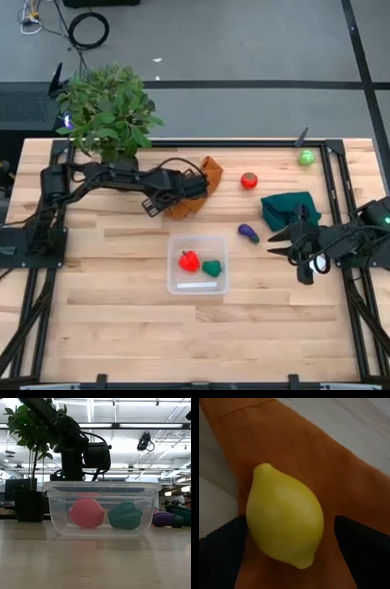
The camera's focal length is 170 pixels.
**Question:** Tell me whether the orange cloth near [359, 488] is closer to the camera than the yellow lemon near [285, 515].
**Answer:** no

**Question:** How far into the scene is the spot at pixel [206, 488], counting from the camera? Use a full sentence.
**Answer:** From the viewpoint of this photo, the spot at pixel [206, 488] is 4.3 inches away.

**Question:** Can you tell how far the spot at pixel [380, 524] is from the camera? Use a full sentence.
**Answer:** The estimated depth of the spot at pixel [380, 524] from the camera is 4.5 inches.

